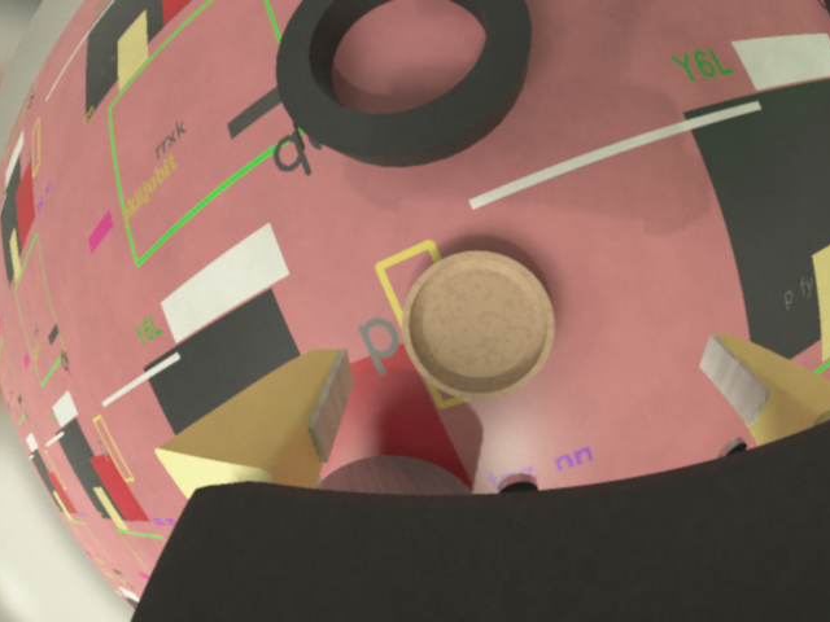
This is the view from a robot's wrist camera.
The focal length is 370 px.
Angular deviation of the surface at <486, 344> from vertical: 90 deg
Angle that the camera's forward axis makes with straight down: 18 deg
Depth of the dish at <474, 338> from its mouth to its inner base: 0.7cm
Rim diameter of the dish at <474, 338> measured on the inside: 5.8cm
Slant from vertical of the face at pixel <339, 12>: 0 deg
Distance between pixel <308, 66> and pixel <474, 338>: 14.1cm
